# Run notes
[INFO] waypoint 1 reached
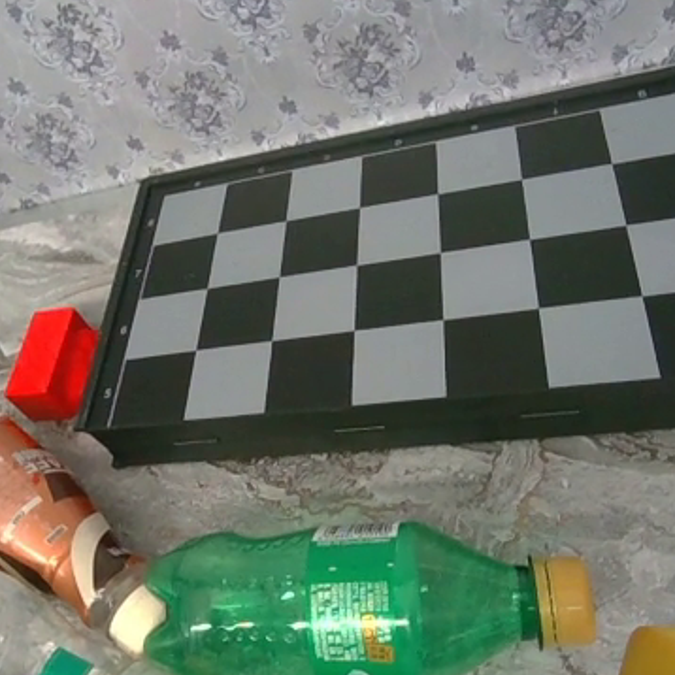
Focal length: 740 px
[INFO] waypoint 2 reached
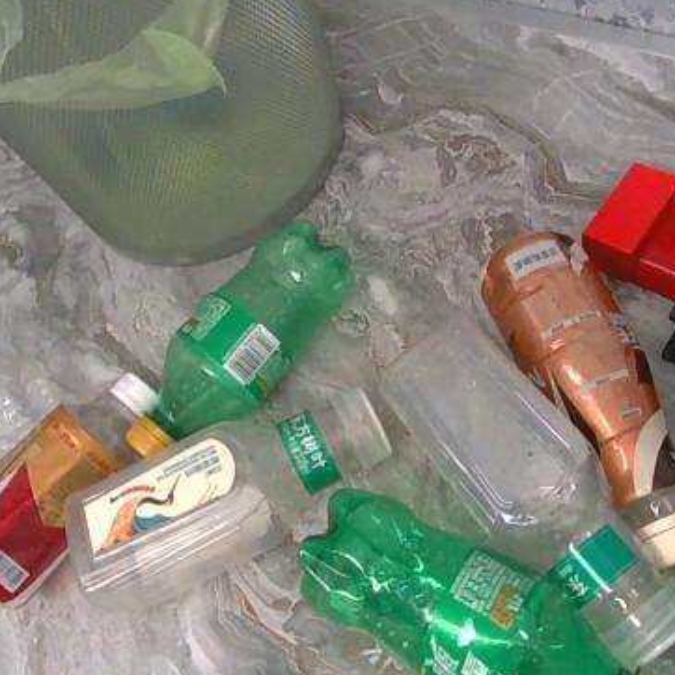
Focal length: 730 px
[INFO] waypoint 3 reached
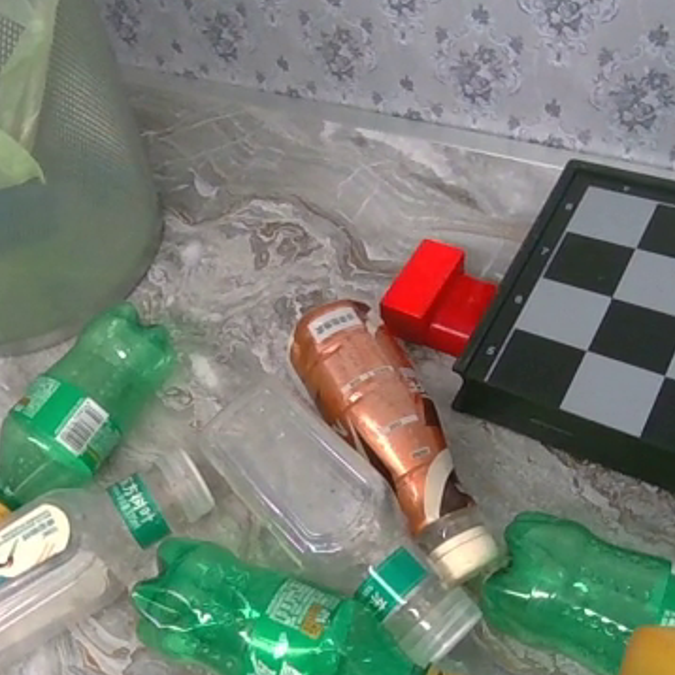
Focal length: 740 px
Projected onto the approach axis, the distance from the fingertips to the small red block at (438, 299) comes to 365 millimetres.
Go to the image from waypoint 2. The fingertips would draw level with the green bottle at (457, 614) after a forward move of 133 millimetres.
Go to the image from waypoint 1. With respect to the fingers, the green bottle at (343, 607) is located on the right.
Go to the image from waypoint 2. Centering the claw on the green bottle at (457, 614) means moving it 50 millimetres right and 170 millimetres down.
